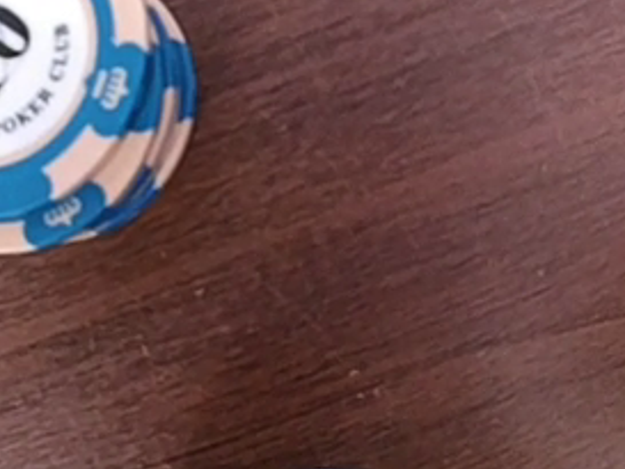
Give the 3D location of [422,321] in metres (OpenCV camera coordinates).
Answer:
(0.015, 0.012, 0.104)

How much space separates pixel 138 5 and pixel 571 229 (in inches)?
2.55

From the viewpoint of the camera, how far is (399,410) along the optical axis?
0.341 feet

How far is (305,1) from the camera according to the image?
10.5cm

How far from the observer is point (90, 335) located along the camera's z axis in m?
0.10

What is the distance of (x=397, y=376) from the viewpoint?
10.4cm

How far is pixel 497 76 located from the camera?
10.5cm

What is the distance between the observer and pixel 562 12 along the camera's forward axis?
0.344 ft

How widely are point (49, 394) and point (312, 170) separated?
0.05 m

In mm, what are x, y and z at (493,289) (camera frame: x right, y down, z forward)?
(25, 8, 104)

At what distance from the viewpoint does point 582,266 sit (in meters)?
0.10

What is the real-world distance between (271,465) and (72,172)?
0.158 ft

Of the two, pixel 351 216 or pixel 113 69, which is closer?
pixel 113 69

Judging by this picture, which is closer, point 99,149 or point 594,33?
point 99,149

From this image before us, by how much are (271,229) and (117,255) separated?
0.02 m

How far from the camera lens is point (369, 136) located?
0.10 meters

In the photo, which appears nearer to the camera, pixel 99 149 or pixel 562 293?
pixel 99 149

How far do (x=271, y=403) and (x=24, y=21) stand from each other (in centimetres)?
5.9

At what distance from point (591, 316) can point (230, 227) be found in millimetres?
52

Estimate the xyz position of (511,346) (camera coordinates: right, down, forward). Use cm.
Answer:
(2.7, 1.6, 10.4)

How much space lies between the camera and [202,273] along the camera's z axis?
0.10 metres
